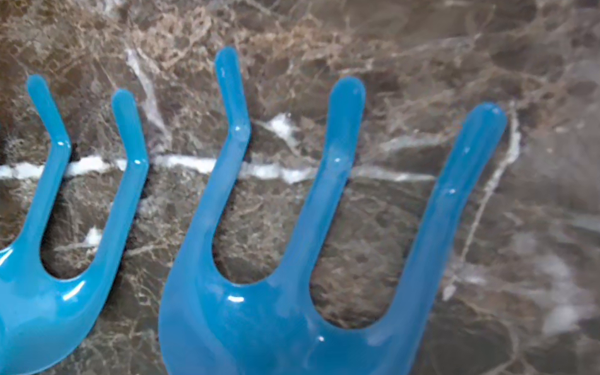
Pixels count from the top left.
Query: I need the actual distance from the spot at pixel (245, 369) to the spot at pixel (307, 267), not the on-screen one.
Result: approximately 0.033 m
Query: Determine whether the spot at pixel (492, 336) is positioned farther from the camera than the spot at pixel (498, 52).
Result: no
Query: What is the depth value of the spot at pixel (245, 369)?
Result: approximately 0.115 m
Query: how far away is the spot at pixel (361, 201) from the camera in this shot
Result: approximately 0.132 m
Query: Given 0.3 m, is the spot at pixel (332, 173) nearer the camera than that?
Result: yes
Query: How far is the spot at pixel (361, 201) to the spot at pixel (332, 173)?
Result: approximately 0.012 m
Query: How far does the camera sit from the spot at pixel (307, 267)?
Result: approximately 0.126 m
